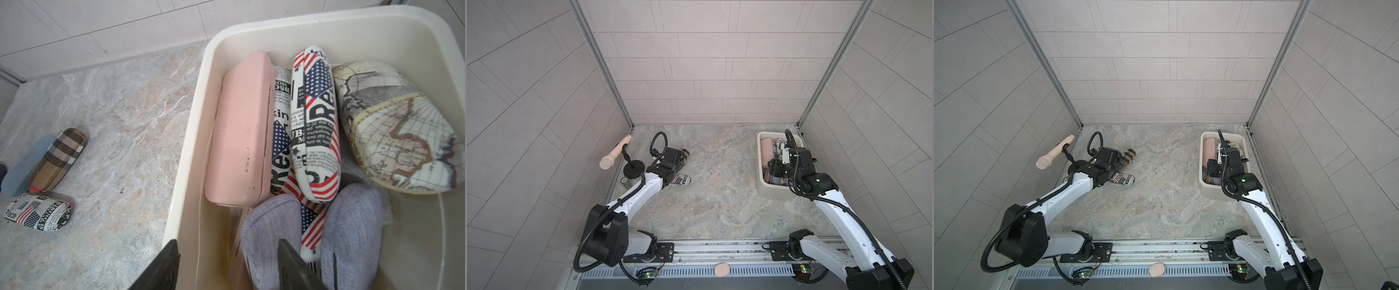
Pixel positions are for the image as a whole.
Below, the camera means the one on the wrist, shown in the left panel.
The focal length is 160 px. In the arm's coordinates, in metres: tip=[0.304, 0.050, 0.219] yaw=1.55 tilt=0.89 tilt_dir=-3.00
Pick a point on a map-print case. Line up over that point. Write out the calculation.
Map-print case: pixel (397, 130)
Going straight down, the gripper lands at: (238, 241)
Error right in the picture ≈ 0.131 m
Error up in the picture ≈ 0.076 m
Picture right, in the arm's axes = (cos(yaw), sin(yaw)) = (cos(1.55), sin(1.55)) = (0.021, 1.000)
Picture up, in the arm's axes = (-sin(yaw), cos(yaw)) = (-1.000, 0.021)
Move = error right × picture right + error up × picture up = 0.131 × (0.021, 1.000) + 0.076 × (-1.000, 0.021) = (-0.073, 0.133) m
New position = tip + move = (0.304, 0.050) + (-0.073, 0.133) = (0.231, 0.183) m
Distance to move = √((-0.073)² + 0.133²) = 0.152 m
Lined up already (within 0.02 m)? 0.152 ≥ 0.02, so no
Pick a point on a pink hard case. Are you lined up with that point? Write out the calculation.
Pink hard case: pixel (242, 130)
Going straight down, the gripper lands at: (238, 241)
Error right in the picture ≈ 0.008 m
Error up in the picture ≈ 0.093 m
Picture right, in the arm's axes = (cos(yaw), sin(yaw)) = (cos(1.55), sin(1.55)) = (0.021, 1.000)
Picture up, in the arm's axes = (-sin(yaw), cos(yaw)) = (-1.000, 0.021)
Move = error right × picture right + error up × picture up = 0.008 × (0.021, 1.000) + 0.093 × (-1.000, 0.021) = (-0.093, 0.010) m
New position = tip + move = (0.304, 0.050) + (-0.093, 0.010) = (0.211, 0.060) m
Distance to move = √((-0.093)² + 0.010²) = 0.094 m
Lined up (within 0.02 m)? 0.094 ≥ 0.02, so no
